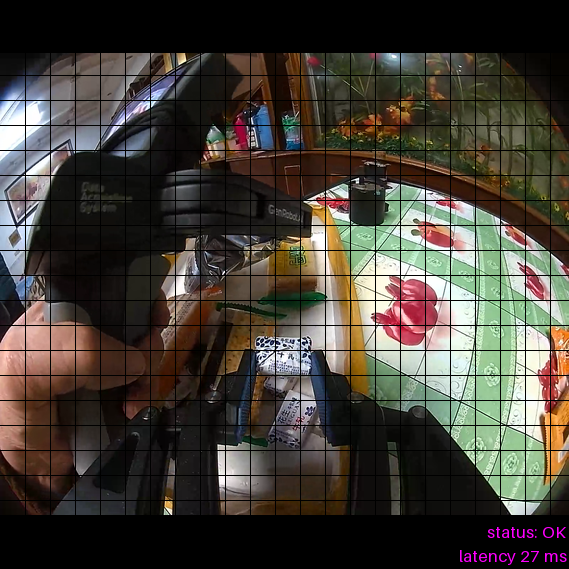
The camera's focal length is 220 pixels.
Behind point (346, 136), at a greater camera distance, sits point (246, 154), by 31.5 cm.
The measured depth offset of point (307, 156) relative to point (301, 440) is 105.2 cm.
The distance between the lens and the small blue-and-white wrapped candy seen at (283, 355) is 12.3 cm.
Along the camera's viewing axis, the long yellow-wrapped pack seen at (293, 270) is 20.5 cm out.
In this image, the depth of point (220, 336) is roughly 15.6 cm.
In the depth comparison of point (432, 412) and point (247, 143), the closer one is point (432, 412).
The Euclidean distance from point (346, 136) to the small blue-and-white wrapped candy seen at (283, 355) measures 135.2 cm.
